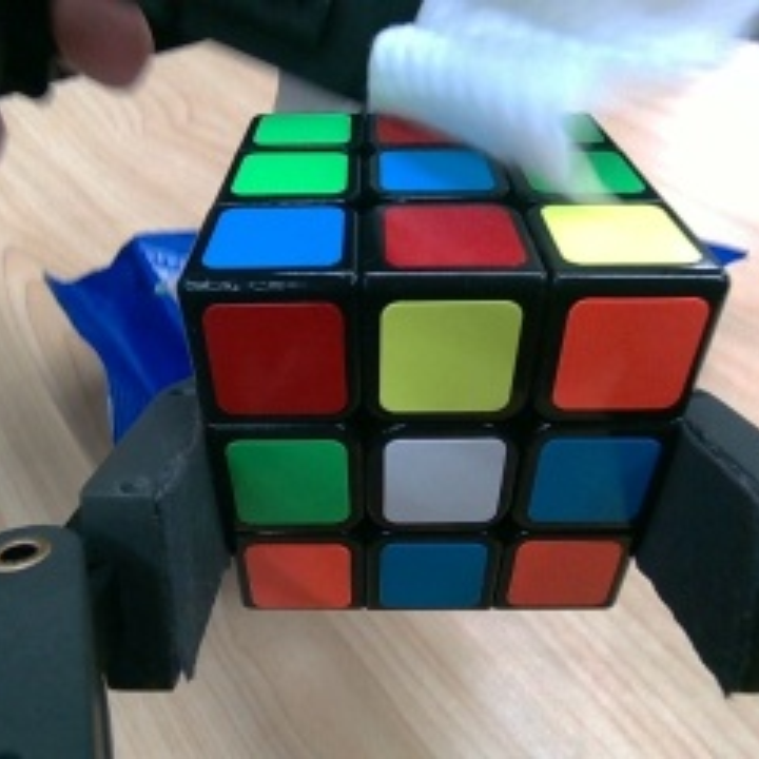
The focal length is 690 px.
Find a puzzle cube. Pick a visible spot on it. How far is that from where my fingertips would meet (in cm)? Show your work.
Where the fingertips would meet: at (425, 419), depth ≈ 11.2 cm
Puzzle cube: at (438, 371), depth ≈ 7.7 cm
Ahead = object depth - fingertip depth = 7.7 - 11.2 = -3.5 cm
Right of the fingertips ≈ -0.1 cm
Down from the fingertips ≈ -0.7 cm
Distance = √(ahead² + right² + down²) = √((-3.5)² + (-0.1)² + (-0.7)²) = 3.6 cm
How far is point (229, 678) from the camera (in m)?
0.17
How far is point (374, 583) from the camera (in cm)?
9.6
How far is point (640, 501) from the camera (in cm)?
8.6
